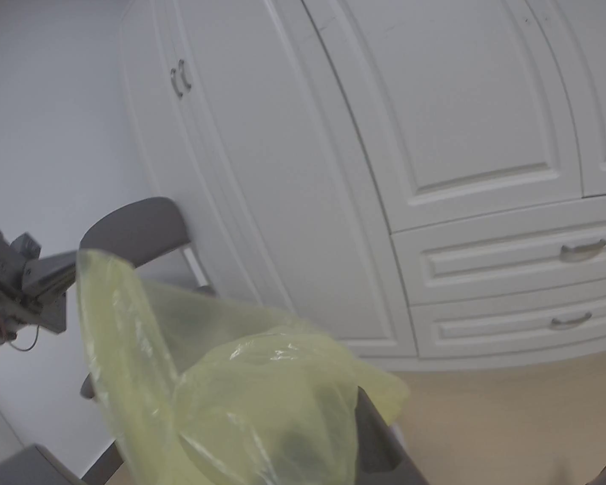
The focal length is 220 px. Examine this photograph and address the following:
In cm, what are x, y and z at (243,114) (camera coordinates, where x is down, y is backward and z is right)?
(-30.5, -49.3, -14.7)

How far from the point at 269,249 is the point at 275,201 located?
0.14 meters

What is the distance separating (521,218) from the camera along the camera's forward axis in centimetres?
28.3

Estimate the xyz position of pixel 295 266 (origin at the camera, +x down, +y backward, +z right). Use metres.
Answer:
(0.063, -0.583, -0.019)

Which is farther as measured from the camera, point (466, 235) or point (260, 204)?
point (260, 204)

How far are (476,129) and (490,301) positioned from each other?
0.35 m

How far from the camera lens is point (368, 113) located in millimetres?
369

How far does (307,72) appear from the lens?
1.282ft

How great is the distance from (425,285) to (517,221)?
22.8 centimetres

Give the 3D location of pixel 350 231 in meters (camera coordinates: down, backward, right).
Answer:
(-0.025, -0.471, 0.102)

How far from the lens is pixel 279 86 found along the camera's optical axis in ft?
1.40

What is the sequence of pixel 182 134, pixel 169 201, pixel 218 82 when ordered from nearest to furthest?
1. pixel 218 82
2. pixel 182 134
3. pixel 169 201

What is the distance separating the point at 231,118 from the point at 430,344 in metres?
0.76

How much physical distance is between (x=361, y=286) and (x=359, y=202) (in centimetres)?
20.2

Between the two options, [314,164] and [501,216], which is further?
[314,164]

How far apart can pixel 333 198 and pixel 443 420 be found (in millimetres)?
588

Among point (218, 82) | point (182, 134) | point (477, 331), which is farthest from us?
point (182, 134)

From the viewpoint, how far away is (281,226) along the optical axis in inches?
21.87

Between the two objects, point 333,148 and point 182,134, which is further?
point 182,134

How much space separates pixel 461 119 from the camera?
29.4 cm

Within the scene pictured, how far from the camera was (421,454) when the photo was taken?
0.986 ft

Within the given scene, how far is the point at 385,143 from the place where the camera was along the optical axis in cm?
37.3

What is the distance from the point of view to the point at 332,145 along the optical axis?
42.3cm
